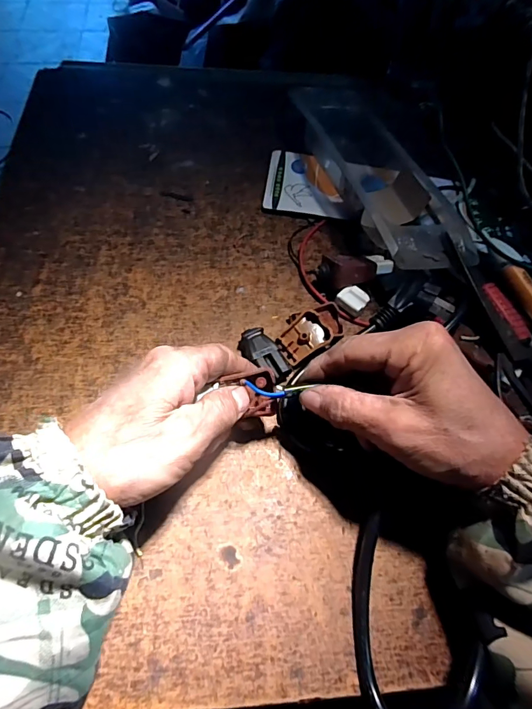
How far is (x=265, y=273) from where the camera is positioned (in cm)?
37.4

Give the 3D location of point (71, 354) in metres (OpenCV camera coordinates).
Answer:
(-0.146, 0.000, 0.319)

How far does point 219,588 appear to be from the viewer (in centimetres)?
25.5

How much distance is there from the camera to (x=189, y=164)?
435 millimetres

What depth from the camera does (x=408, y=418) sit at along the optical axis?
8.86 inches

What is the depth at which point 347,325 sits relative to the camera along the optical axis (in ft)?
1.163

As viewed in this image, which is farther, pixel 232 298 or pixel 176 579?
pixel 232 298

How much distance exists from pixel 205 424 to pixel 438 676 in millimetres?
199

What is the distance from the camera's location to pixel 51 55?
200.6cm

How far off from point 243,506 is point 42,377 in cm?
17.2

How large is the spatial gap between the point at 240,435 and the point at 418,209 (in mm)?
269

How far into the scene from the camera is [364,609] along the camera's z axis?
0.251m

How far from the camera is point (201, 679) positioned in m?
0.233

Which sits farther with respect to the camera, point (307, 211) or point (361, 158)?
point (361, 158)

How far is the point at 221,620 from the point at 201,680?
29 mm

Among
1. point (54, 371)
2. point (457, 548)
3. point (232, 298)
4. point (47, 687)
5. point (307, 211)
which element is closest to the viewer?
point (47, 687)

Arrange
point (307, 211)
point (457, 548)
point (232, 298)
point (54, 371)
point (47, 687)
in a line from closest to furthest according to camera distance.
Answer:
point (47, 687), point (457, 548), point (54, 371), point (232, 298), point (307, 211)

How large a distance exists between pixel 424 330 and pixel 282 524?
5.98 inches

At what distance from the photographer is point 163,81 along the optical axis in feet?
1.639

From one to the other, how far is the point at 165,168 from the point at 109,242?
0.111 meters

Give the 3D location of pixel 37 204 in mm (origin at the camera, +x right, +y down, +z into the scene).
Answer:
(-207, -136, 385)

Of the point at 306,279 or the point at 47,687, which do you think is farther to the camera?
the point at 306,279

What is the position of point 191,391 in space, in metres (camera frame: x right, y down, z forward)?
(-0.041, 0.021, 0.235)
